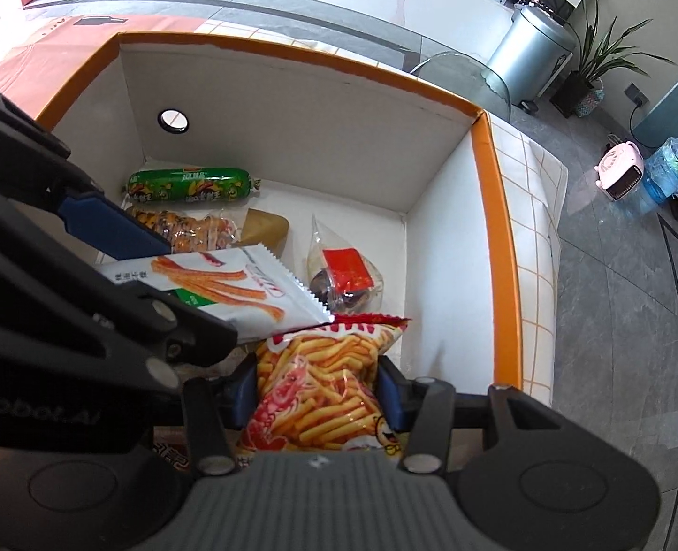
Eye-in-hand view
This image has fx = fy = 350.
pixel <419, 37> depth estimate (millimetres): 1239
pixel <419, 37> to pixel <369, 95> straight line (millimetres): 1456
real distance pixel <449, 358> to pixel <433, 205> (millimetres): 100
range to pixel <87, 48> (millimetres): 270
Distance (pixel <87, 48>, pixel <442, 198>) (millimetres): 427
pixel <449, 358> distance to camera (millimetres): 162
pixel <442, 198> distance from lens (millimetres): 203
